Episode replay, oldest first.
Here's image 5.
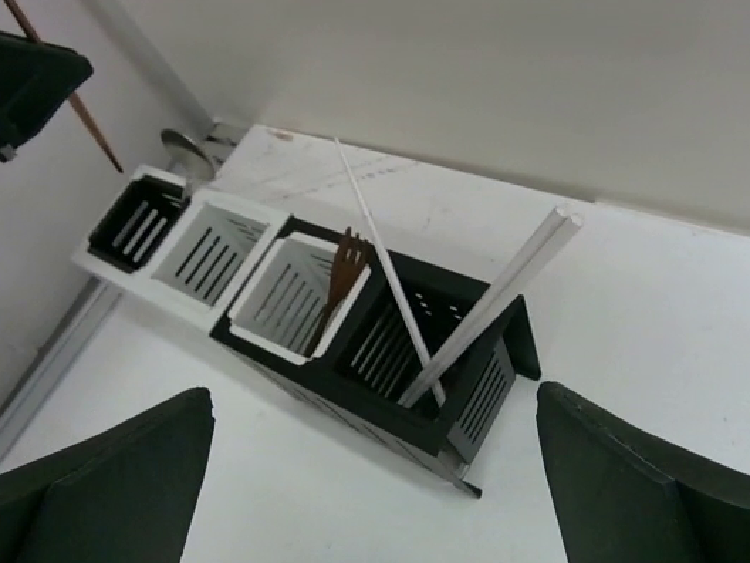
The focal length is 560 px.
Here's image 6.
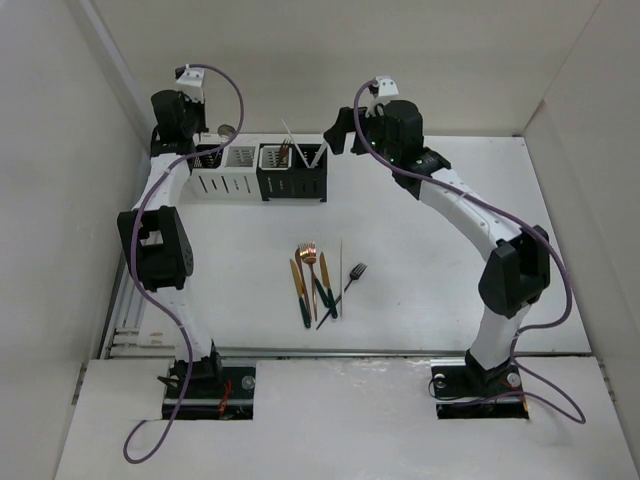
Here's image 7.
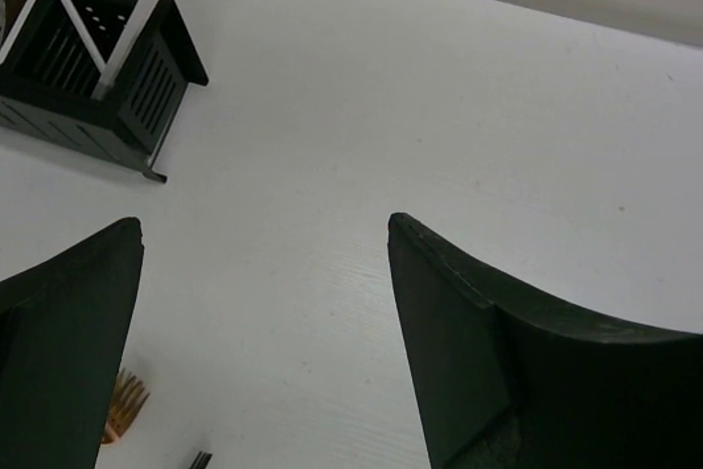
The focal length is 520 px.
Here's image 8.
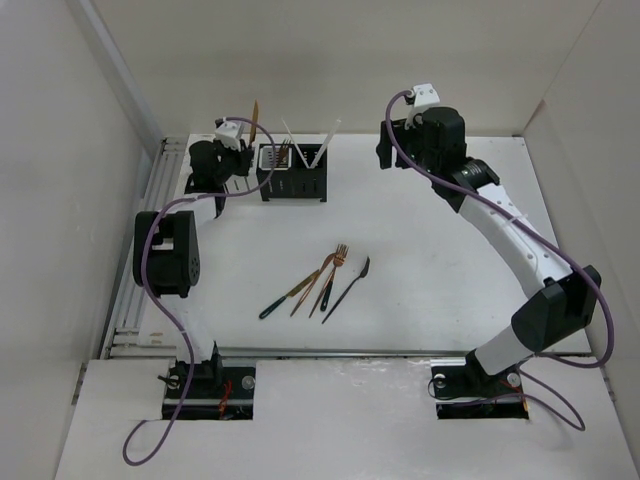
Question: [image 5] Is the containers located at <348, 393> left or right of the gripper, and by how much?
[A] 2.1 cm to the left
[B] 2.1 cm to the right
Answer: A

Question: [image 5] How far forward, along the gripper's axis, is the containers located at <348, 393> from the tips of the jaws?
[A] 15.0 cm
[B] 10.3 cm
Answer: B

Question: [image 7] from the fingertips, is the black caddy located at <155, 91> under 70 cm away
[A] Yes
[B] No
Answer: A

